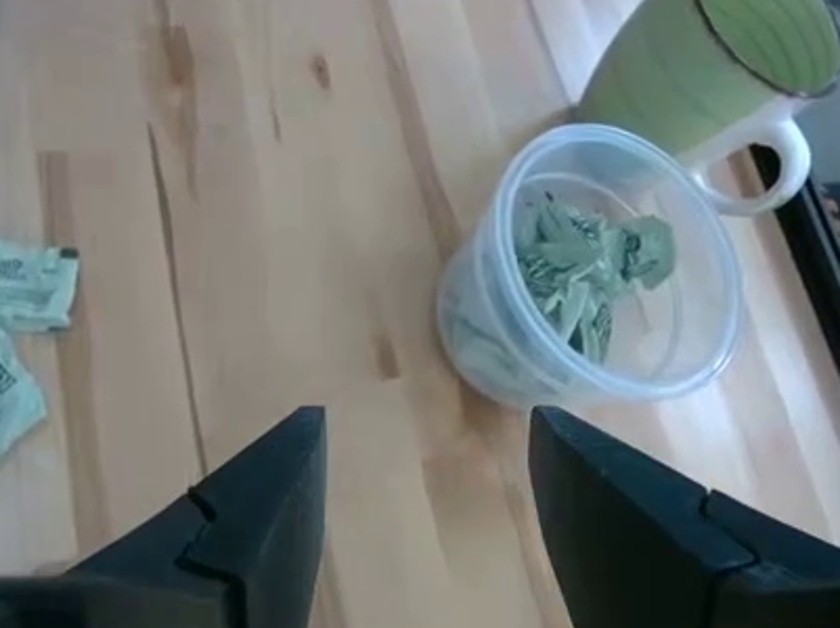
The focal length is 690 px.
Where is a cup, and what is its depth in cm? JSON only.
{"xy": [725, 51], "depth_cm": 27.5}
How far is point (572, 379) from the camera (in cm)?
22.6
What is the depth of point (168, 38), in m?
0.304
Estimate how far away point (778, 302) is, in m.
0.392
